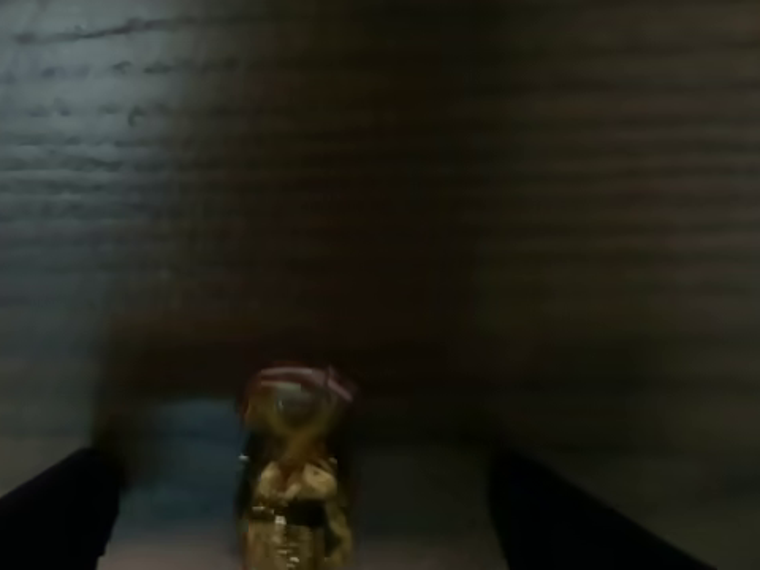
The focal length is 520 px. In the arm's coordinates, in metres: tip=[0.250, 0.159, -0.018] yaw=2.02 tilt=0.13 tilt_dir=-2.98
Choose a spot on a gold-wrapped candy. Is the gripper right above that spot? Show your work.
Gold-wrapped candy: at (292, 459)
Spot straight below the gripper: (310, 449)
Offset right in the image: about -0.004 m
Offset up in the image: about 0.006 m
Image right, in the arm's axes = (cos(yaw), sin(yaw)) = (cos(2.02), sin(2.02)) = (-0.434, 0.901)
Image up, in the arm's axes = (-sin(yaw), cos(yaw)) = (-0.901, -0.434)
Move = offset right * image right + offset up * image up = -0.004 * (-0.434, 0.901) + 0.006 * (-0.901, -0.434) = (-0.004, -0.006) m
Target = tip + move = (0.250, 0.159) + (-0.004, -0.006) = (0.246, 0.153) m
Length of the move = sqrt((-0.004)^2 + (-0.006)^2) = 0.007 m
Lined up (within 0.02 m)? 0.007 < 0.02, so yes
